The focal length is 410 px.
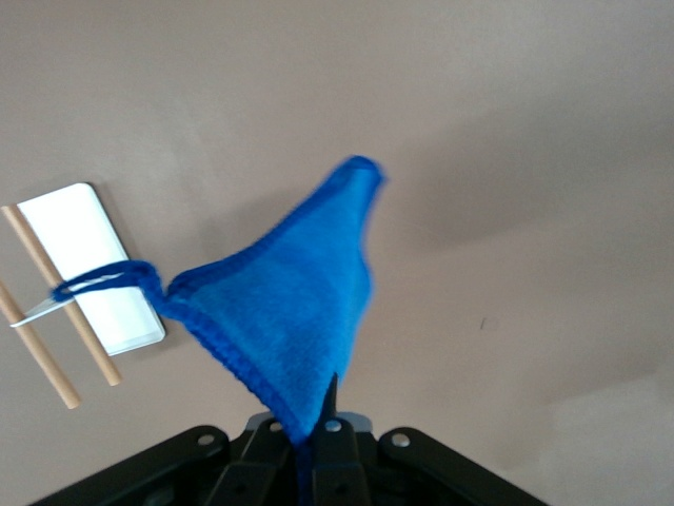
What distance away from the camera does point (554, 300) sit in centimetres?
58.6

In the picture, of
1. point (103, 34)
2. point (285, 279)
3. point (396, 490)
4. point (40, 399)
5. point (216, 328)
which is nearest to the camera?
point (396, 490)

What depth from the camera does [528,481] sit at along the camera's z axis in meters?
0.693

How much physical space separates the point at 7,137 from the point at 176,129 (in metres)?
0.215

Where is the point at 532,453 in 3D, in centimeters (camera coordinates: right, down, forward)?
(32.0, 32.7, 67.4)

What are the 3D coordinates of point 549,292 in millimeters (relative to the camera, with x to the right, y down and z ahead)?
(299, 50, 581)

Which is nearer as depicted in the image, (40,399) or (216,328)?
(216,328)

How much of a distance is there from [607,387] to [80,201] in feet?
2.668

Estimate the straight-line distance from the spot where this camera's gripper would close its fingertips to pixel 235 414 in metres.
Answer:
0.541

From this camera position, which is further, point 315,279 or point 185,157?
point 185,157

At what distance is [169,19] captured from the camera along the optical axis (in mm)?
471

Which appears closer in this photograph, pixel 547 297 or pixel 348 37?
pixel 348 37

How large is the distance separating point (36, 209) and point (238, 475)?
0.594 m

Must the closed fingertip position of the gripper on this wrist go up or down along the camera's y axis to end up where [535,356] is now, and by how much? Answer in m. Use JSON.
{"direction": "down", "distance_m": 0.088}

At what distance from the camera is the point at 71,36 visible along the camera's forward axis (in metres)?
0.477

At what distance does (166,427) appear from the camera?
0.655m

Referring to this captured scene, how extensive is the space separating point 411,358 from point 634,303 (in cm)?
33.3

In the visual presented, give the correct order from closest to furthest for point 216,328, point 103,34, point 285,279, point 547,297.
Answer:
point 216,328
point 285,279
point 103,34
point 547,297

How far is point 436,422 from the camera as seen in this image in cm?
65.2

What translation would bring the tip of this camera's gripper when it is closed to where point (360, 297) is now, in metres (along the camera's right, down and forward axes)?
(0.023, -0.038, 0.083)

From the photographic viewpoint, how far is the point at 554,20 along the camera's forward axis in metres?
0.473

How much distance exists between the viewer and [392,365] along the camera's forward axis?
0.618 meters

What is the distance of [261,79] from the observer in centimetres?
49.3

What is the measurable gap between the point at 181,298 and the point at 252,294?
0.028 meters

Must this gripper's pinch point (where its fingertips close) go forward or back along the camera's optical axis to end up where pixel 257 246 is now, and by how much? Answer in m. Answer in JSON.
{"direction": "forward", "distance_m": 0.023}

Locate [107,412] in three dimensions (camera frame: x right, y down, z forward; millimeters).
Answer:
(-372, 248, 647)

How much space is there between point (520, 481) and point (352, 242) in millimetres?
676
